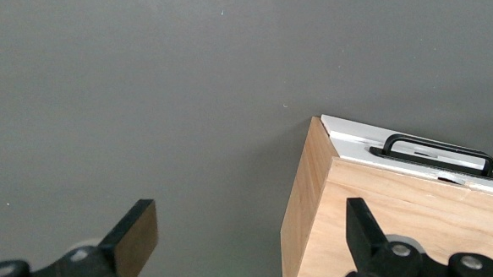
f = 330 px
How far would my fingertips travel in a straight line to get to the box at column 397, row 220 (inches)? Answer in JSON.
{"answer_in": 13.5}

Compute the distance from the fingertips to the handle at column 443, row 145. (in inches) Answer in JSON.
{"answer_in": 16.0}

